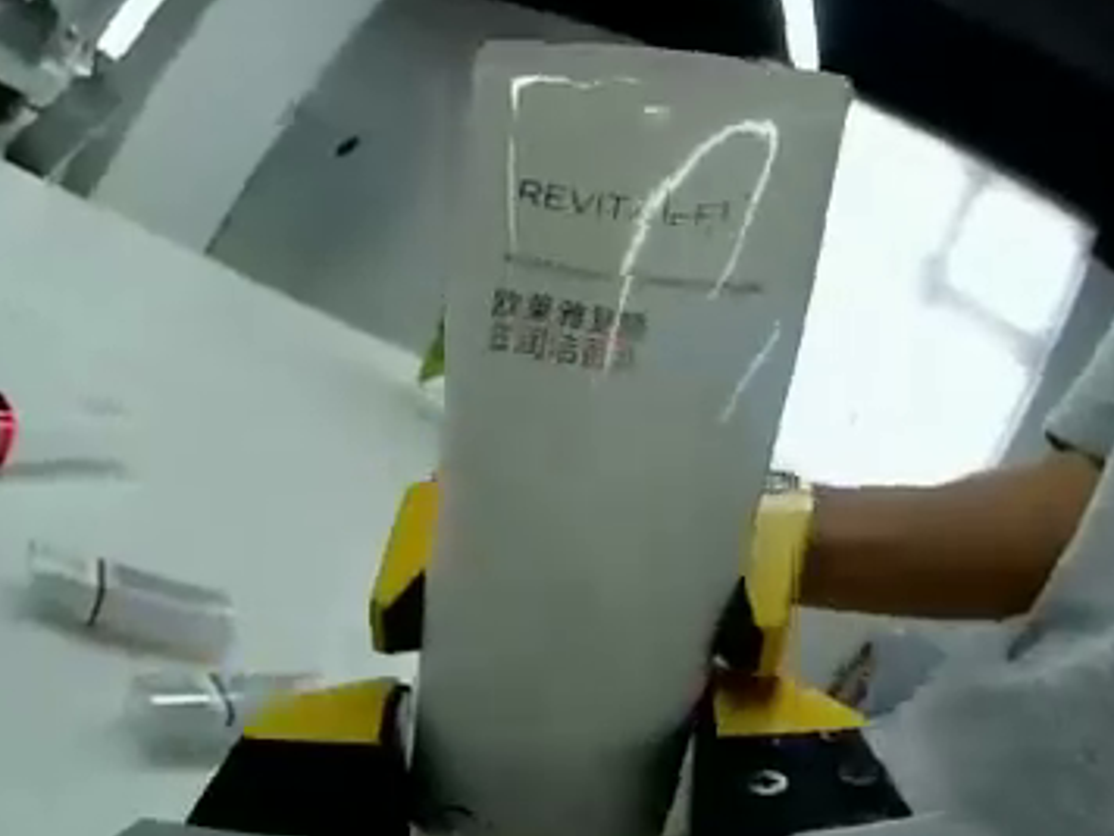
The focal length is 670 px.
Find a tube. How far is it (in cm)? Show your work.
Position in the image: (646, 189)
Edge pixels: (444, 512), (741, 572)
Size in pixels = √((741 − 444)² + (572 − 512)²) = 303 px
Physical size ≈ 4.1 cm
Distance = focal length × physical size / size in pixels = 670 × 4.1 / 303 = 9.1 cm
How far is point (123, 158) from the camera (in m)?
2.302
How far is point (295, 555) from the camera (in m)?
0.462
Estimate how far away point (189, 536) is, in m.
0.386
